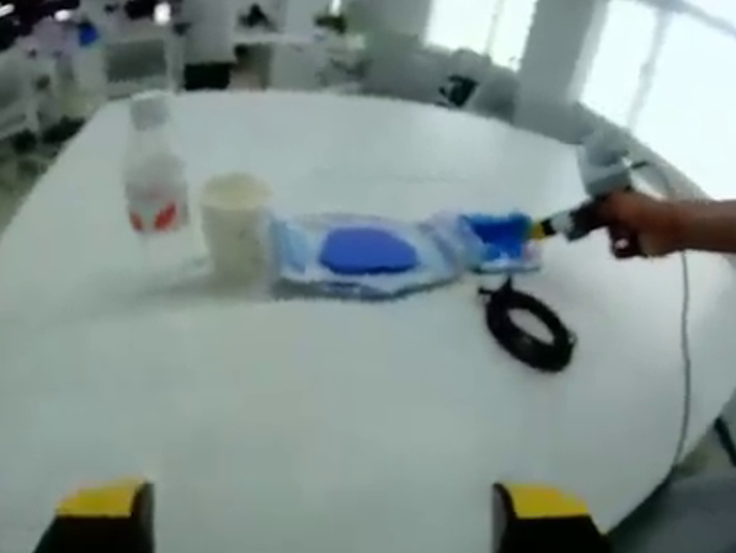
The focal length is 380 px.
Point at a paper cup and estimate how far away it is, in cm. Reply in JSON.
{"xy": [233, 200], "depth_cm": 31.1}
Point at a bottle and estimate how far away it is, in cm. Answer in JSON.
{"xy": [153, 168], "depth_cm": 25.2}
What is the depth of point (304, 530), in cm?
21.0
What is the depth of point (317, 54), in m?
2.436
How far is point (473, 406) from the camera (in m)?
0.287
